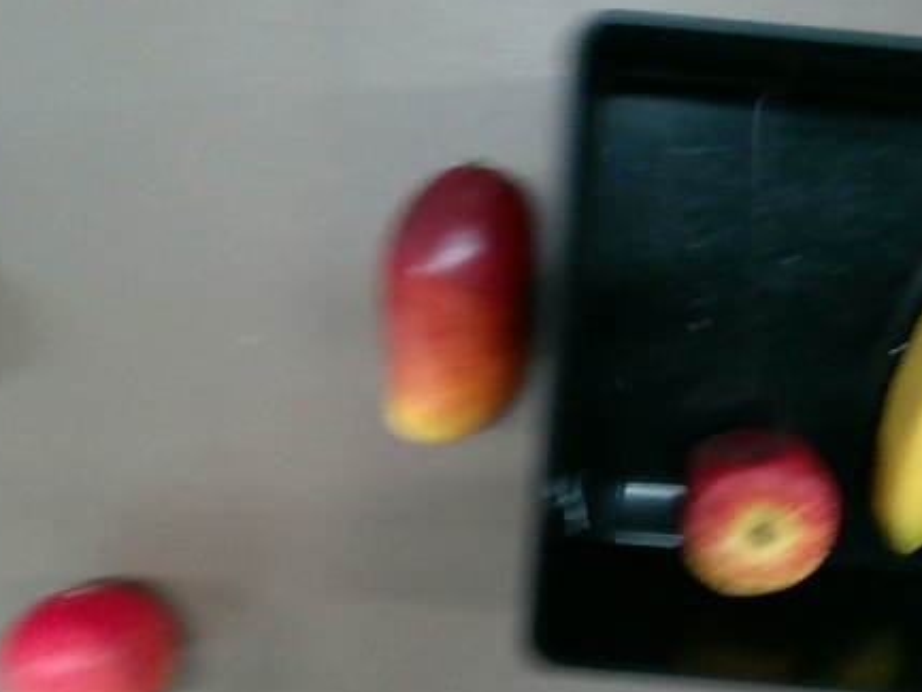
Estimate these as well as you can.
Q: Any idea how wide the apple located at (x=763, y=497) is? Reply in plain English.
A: 0.067 metres wide.
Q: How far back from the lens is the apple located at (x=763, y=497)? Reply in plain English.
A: Approximately 0.345 metres.
